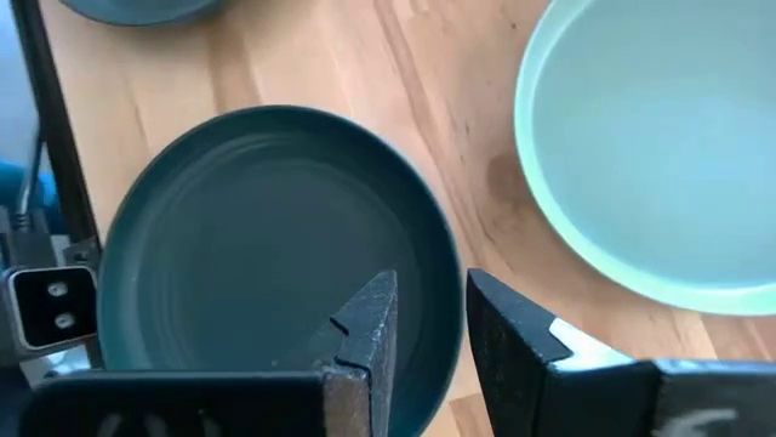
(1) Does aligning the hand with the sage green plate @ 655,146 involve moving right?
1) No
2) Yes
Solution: 2
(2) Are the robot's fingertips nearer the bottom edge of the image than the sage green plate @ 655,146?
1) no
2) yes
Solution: 2
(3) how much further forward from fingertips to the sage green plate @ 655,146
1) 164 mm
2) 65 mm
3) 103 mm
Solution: 3
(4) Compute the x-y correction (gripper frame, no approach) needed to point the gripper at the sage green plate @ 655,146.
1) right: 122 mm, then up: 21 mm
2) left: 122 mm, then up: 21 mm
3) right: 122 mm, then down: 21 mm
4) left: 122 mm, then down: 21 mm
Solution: 1
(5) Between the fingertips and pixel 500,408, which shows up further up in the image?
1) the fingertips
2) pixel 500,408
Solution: 1
